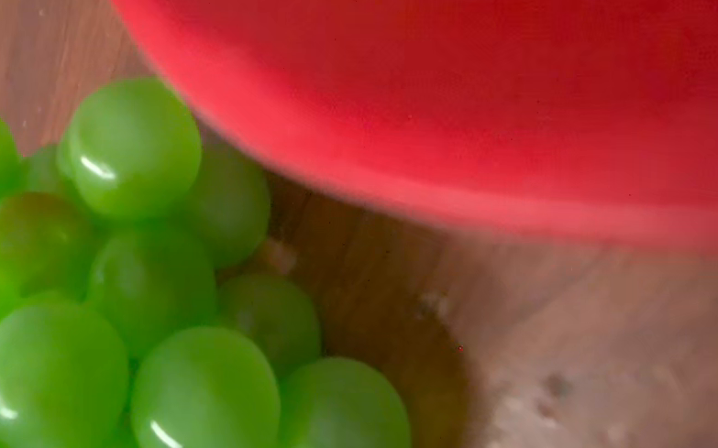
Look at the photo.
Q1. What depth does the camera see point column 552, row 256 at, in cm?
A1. 7.7 centimeters

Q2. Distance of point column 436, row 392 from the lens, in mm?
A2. 86 millimeters

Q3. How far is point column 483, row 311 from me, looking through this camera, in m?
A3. 0.082 meters

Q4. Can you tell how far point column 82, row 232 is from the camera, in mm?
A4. 83 millimeters

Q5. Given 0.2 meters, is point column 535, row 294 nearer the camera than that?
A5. yep

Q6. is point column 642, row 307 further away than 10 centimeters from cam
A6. nope

